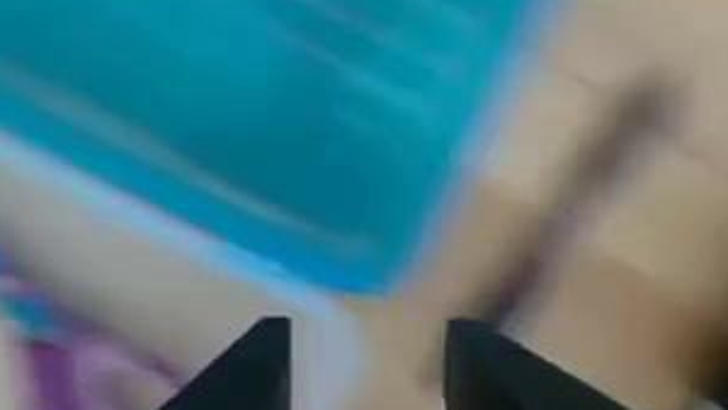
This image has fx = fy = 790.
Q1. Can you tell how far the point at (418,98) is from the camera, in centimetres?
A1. 27.8 centimetres

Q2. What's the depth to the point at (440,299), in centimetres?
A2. 28.8 centimetres

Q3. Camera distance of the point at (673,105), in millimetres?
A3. 286 millimetres

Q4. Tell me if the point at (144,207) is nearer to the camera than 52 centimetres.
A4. yes

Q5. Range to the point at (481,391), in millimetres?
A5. 90 millimetres

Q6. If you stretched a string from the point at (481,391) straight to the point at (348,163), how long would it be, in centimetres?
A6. 19.3 centimetres

